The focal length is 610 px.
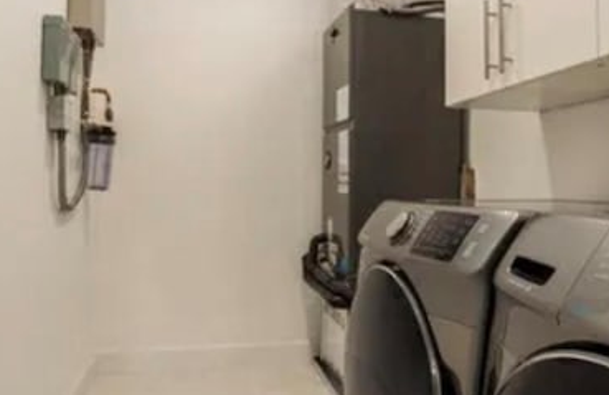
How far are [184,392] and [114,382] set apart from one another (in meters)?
0.38

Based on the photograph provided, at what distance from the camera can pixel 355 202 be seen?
2676mm

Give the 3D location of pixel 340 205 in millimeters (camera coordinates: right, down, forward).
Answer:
(168, 36, 2849)

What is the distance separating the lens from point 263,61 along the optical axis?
3.30m

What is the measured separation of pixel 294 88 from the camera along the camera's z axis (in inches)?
131

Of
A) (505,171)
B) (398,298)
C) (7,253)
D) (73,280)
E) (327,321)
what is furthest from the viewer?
(327,321)

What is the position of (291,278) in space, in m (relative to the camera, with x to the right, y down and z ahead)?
(-0.07, 0.44, 3.36)

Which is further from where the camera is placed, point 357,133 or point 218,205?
point 218,205

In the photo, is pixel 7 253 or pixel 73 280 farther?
pixel 73 280

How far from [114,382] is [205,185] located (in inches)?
41.8

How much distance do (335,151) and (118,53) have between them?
1.24 meters

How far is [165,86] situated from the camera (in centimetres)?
321

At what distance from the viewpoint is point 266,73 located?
330 cm

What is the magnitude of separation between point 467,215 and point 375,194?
169 cm

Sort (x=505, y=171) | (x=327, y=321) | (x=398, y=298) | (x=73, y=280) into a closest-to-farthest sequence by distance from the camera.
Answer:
(x=398, y=298)
(x=505, y=171)
(x=73, y=280)
(x=327, y=321)

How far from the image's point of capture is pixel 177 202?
3243 mm

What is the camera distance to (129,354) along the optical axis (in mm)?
3204

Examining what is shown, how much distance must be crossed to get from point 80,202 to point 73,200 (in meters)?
0.27

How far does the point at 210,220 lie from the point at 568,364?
2.75m

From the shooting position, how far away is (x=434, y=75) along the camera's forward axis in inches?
106

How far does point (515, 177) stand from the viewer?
79.7 inches

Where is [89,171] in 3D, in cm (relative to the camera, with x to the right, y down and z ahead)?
(-93, -12, 265)

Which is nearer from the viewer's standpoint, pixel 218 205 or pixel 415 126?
pixel 415 126
